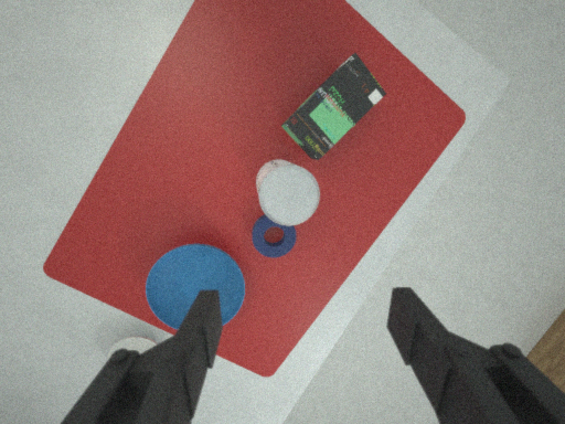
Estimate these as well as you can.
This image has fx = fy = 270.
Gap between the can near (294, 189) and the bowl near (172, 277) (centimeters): 9.0
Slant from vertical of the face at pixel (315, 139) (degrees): 90
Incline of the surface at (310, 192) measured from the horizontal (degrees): 2
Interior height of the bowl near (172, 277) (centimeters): 3.9
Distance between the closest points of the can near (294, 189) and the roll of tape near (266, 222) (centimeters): 1.4
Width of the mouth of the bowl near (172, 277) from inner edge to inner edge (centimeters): 13.4
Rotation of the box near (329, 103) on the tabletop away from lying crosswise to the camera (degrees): 44
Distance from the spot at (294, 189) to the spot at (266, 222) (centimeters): 12.4
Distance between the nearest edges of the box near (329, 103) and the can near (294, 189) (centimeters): 2.5
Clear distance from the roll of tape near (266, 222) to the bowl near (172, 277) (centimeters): 3.4
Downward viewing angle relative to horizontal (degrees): 75
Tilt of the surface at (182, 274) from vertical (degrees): 89
